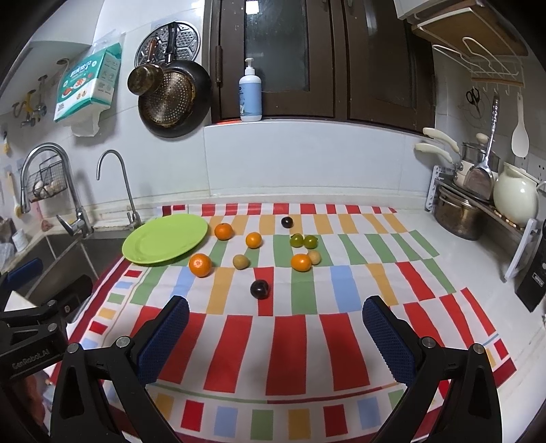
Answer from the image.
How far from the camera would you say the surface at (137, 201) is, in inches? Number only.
22.9
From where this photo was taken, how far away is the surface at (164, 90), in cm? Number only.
38.6
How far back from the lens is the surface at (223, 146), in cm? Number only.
52.1
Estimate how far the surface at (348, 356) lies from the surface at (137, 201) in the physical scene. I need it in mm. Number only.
707
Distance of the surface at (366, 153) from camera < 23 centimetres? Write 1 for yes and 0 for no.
0
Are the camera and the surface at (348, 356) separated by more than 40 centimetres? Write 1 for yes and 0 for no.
0
